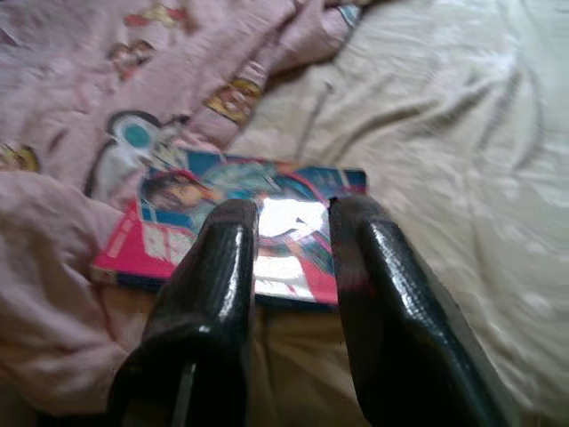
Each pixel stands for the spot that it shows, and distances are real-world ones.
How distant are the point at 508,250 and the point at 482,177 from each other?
97 mm

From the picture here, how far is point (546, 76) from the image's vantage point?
1.711ft

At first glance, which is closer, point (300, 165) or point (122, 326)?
point (122, 326)

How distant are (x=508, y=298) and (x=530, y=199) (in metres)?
0.129

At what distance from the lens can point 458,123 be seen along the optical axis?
43.8 cm

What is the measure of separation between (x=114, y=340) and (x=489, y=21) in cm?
78.5

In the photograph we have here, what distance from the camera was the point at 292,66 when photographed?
1.622 feet

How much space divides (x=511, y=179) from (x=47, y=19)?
0.680 metres

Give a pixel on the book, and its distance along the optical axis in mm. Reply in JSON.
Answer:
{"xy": [179, 222], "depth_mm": 290}

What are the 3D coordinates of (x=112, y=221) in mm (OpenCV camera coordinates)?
(-129, 8, 268)

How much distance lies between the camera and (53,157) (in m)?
0.304

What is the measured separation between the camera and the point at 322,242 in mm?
297

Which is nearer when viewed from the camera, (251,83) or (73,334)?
(73,334)

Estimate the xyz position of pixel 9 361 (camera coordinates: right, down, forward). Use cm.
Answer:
(-16.8, 9.3, 21.8)

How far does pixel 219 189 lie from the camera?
32.5cm

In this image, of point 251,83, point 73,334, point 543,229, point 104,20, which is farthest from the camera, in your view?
point 104,20

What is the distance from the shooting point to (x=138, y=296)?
0.248 m

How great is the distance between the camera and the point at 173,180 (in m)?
0.325
